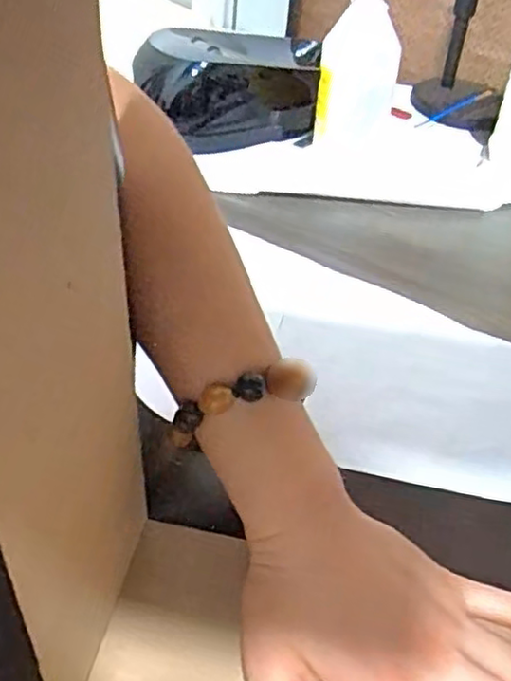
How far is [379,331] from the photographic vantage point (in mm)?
503

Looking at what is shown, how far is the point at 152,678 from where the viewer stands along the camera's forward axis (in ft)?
1.009

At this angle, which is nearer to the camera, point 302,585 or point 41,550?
point 41,550

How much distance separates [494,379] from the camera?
466 mm

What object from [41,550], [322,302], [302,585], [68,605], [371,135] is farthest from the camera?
[371,135]

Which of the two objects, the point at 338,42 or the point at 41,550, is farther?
the point at 338,42

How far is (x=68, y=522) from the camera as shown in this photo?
9.74 inches

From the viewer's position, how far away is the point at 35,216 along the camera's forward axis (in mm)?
200

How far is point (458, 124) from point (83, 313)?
675 millimetres

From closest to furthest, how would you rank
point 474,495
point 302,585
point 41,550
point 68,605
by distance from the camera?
point 41,550, point 68,605, point 302,585, point 474,495

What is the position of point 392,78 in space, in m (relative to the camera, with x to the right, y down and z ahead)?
(0.135, -0.259, 0.654)

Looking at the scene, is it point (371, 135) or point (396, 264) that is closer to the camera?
point (396, 264)

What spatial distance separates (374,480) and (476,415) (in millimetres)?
91

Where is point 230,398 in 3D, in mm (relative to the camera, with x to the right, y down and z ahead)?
(-11, 26, 310)

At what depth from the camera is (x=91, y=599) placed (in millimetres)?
291

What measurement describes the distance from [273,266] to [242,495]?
265mm

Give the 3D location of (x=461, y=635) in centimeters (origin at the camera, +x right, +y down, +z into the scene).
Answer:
(9.0, 12.8, 30.3)

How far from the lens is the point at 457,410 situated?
1.470 feet

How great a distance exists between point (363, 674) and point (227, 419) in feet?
0.403

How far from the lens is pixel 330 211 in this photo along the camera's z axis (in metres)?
0.640

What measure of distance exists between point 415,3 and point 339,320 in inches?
23.30

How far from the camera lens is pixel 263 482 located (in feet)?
1.077

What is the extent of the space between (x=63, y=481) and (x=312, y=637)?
0.134 metres
